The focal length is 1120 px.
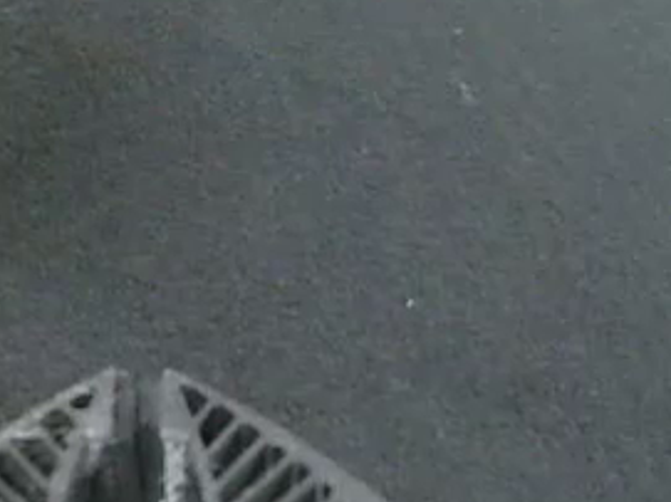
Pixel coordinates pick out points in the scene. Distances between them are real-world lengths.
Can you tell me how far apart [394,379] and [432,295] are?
0.03m

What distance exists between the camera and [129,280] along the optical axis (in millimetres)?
249

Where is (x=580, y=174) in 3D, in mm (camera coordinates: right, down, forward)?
(68, -22, 325)

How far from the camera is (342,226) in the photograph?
281 millimetres

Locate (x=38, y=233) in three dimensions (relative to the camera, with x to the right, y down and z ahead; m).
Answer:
(-0.067, -0.004, 0.248)

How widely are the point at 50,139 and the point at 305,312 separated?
75 millimetres

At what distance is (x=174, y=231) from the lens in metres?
0.26

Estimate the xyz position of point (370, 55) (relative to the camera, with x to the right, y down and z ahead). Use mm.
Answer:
(10, -57, 328)

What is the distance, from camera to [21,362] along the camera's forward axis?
0.23m

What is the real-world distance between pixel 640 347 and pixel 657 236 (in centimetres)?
4.3

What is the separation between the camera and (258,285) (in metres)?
0.26

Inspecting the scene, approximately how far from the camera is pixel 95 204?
259 mm

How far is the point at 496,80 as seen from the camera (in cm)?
34.0

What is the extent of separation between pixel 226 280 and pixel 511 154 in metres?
0.10

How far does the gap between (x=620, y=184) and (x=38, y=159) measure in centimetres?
16.5

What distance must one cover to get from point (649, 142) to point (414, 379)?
0.13m

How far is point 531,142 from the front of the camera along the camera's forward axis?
32.6 centimetres

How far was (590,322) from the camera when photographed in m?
0.29
